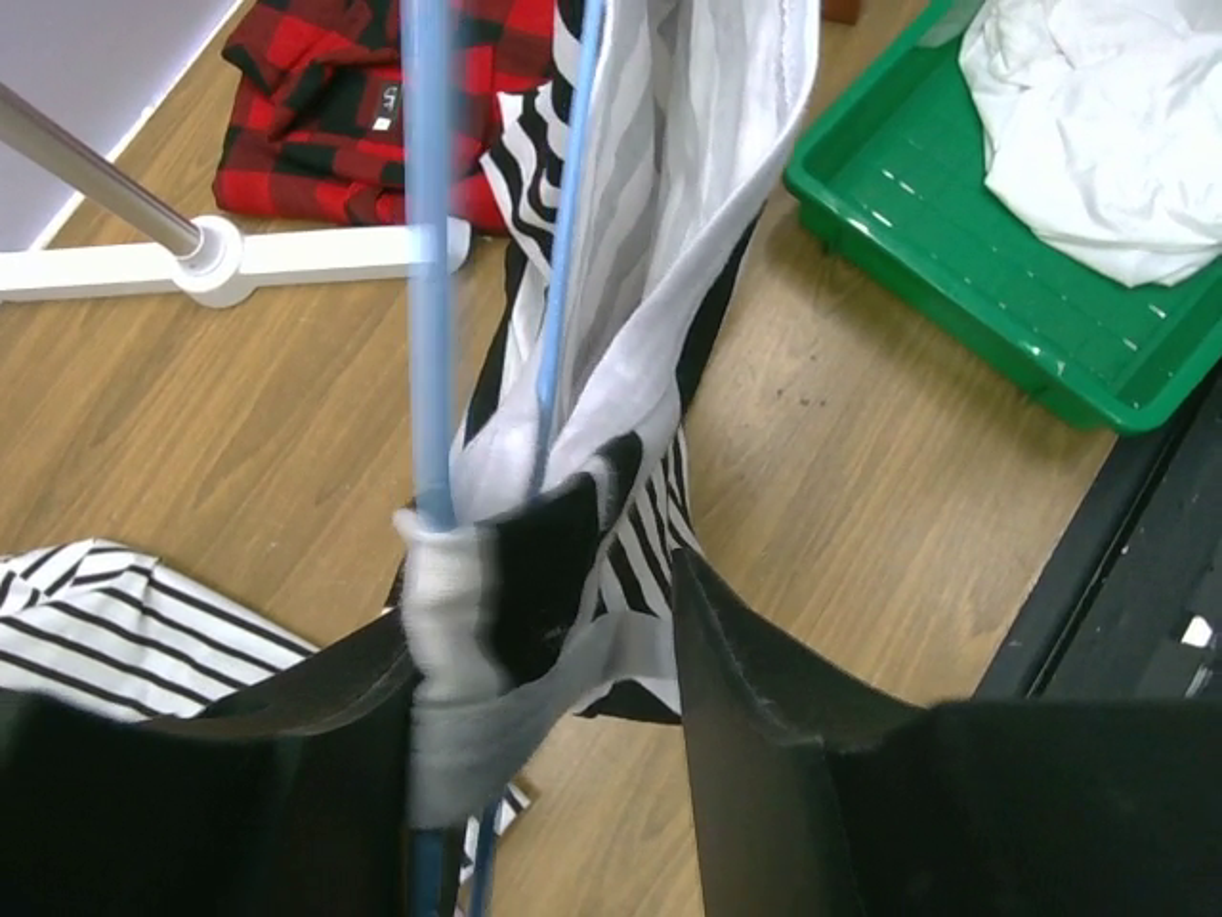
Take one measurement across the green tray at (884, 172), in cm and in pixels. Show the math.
Real span ≈ 24.8 cm
Edges: (851, 89), (1181, 401)
Apparent span = √((1181 - 851)² + (401 - 89)²) = 454 px
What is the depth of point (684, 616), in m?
0.118
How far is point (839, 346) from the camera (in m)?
0.467
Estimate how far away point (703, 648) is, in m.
0.095
